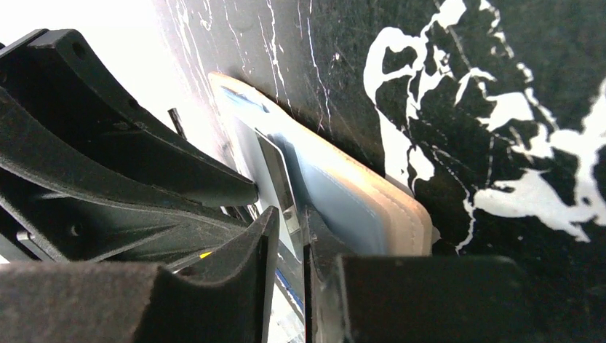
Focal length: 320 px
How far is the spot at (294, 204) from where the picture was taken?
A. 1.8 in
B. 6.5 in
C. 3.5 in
B
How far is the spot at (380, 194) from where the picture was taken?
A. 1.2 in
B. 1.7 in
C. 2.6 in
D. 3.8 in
D
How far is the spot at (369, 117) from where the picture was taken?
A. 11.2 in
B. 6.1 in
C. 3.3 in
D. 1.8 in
C
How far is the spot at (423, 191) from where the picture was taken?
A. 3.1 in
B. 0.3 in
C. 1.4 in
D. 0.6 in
A
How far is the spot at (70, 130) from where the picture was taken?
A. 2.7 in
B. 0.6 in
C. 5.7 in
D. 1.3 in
C
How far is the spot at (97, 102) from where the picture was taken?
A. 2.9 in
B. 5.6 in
B
